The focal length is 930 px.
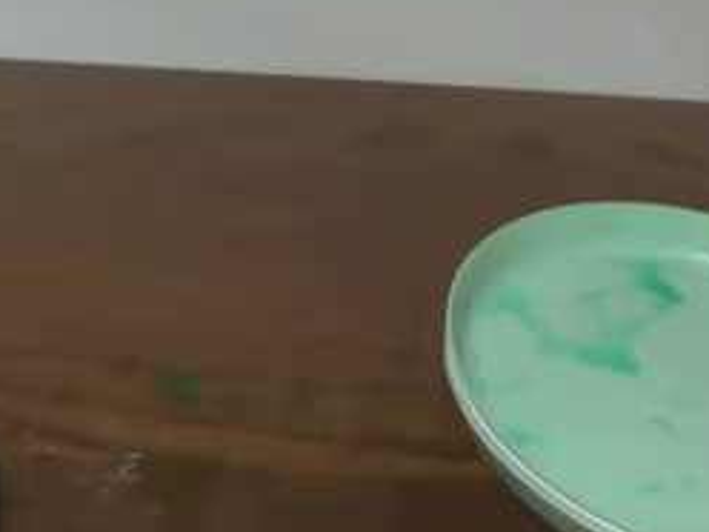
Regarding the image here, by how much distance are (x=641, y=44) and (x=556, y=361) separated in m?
0.315

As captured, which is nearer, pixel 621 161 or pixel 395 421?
pixel 395 421

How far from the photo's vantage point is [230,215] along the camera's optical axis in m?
0.467

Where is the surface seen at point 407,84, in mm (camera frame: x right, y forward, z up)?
(35, 620, 122)

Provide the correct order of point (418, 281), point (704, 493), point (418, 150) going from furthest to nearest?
point (418, 150)
point (418, 281)
point (704, 493)

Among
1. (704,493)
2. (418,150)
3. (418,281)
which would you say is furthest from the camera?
(418,150)

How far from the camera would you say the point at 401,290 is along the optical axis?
426 millimetres

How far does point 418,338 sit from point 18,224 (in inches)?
8.11

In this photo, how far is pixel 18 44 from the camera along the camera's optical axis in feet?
2.023

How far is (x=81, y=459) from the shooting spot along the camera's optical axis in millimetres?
328

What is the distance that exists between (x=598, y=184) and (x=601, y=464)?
22.8 centimetres

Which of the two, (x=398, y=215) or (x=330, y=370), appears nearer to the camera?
(x=330, y=370)

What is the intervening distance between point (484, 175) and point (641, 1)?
0.569 ft

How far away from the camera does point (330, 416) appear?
0.355 m

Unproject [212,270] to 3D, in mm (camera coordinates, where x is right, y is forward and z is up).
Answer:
(-66, 428, -2)

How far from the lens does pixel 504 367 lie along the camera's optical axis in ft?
1.193

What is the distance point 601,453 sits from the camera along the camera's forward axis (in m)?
0.335

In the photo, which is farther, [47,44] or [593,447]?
[47,44]

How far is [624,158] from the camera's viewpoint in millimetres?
550

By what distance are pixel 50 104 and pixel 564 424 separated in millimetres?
378

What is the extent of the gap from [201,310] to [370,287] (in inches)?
3.06

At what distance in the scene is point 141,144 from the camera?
52.6cm

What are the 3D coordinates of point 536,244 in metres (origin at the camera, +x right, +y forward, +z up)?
(0.079, 0.413, 0.010)
